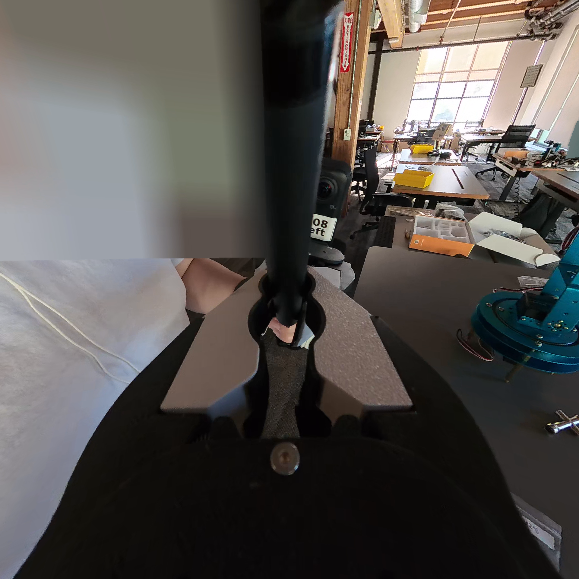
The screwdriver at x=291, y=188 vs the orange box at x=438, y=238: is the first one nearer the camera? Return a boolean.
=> True
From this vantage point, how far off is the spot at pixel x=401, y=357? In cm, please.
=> Approximately 7.7 cm
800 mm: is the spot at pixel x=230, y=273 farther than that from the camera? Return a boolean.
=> False
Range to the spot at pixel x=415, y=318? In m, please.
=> Approximately 0.432 m
